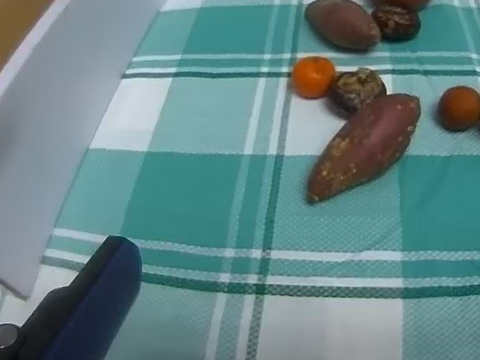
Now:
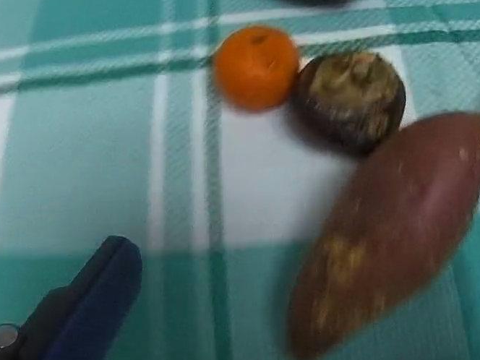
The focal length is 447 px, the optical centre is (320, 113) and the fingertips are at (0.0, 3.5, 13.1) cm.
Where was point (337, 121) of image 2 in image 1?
[348, 98]
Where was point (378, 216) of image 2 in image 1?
[355, 127]
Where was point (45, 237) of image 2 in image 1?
[183, 145]
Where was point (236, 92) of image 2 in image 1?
[301, 86]
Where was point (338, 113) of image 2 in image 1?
[349, 95]
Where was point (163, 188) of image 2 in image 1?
[256, 127]
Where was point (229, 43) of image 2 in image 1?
[300, 63]
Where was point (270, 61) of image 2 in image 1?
[319, 70]
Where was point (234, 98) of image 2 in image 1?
[300, 90]
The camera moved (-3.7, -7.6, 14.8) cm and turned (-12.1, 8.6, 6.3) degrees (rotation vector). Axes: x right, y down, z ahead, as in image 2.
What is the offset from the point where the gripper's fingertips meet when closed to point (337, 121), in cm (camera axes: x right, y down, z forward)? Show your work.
Match in image 1: (348, 98)
Lens distortion: small
Without the rotation = (348, 98) rotated by (12.1, -8.6, -6.3) degrees = (273, 2)
Disparity in y = 2 - 121 = -119 px
Pixels from centre = 2 - 113 = -111 px
Depth = (focal length × move down - pixels from centre × move ahead) / disparity = (447 × (-7.6) - (-111) × 14.8) / (-119) = (-3397.2 - (-1642.8)) / (-119) = -1754.4 / (-119) = 14.7 cm
Right of the camera = (x - centre x) × depth / focal length = (337 - 320) × 14.7 / 447 = 0.6 cm
Down from the camera = (y - centre y) × depth / focal length = (121 - 113) × 14.7 / 447 = 0.3 cm
From the fingertips = (right, down, depth) - fingertips = (0.6, 0.3, 14.7) - (0.0, 3.5, 13.1) = (0.6, -3.2, 1.6) cm
Between the fingers? no
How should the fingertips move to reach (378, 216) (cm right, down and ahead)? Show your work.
Match in image 1: (355, 127)
Lens distortion: small
Without the rotation = (355, 127) rotated by (12.1, -8.6, -6.3) degrees = (284, 31)
Disparity in y = 31 - 216 = -185 px
Pixels from centre = 31 - 113 = -82 px
Depth = (focal length × move down - pixels from centre × move ahead) / disparity = (447 × (-7.6) - (-82) × 14.8) / (-185) = (-3397.2 - (-1213.6)) / (-185) = -2183.6 / (-185) = 11.8 cm
Right of the camera = (x - centre x) × depth / focal length = (378 - 320) × 11.8 / 447 = 1.5 cm
Down from the camera = (y - centre y) × depth / focal length = (216 - 113) × 11.8 / 447 = 2.7 cm
From the fingertips = (right, down, depth) - fingertips = (1.5, 2.7, 11.8) - (0.0, 3.5, 13.1) = (1.5, -0.8, -1.3) cm
Between the fingers? maybe
